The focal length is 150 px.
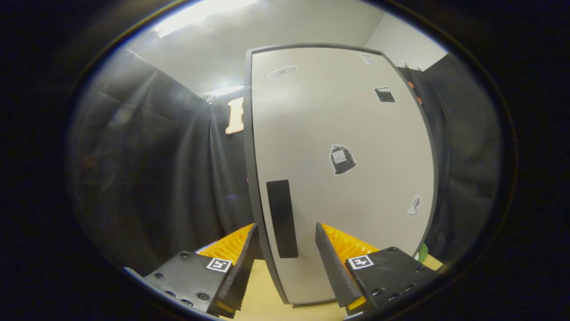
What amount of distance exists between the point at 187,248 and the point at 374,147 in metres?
0.94

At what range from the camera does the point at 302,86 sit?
0.694 feet

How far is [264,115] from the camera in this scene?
0.22 m

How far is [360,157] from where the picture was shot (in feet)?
0.63

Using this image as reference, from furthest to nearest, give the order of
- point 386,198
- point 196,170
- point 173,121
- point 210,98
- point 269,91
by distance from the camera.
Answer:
point 210,98, point 196,170, point 173,121, point 269,91, point 386,198

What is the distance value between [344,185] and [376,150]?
76 mm

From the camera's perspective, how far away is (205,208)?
2.412 feet

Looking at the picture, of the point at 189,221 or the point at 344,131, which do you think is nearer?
the point at 344,131

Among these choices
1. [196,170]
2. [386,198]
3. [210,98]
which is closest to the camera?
[386,198]

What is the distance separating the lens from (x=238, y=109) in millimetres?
818

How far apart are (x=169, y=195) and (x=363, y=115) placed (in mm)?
837

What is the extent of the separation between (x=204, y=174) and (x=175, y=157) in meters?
0.23

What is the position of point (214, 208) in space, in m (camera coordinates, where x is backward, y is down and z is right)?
(-0.793, 0.301, -0.461)

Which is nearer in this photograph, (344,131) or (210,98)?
(344,131)

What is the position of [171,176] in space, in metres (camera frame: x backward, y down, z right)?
(-0.571, 0.062, -0.603)

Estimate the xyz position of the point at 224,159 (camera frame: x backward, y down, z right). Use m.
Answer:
(-0.819, -0.045, -0.389)

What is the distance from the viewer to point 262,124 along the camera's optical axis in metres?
0.22

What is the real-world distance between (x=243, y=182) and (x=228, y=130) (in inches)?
14.88

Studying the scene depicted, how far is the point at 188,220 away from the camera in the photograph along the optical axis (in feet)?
1.98

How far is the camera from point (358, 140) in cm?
19.3

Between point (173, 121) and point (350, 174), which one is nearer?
point (350, 174)

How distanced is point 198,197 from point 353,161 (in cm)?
83.0

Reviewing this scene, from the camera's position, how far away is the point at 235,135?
2.677 feet
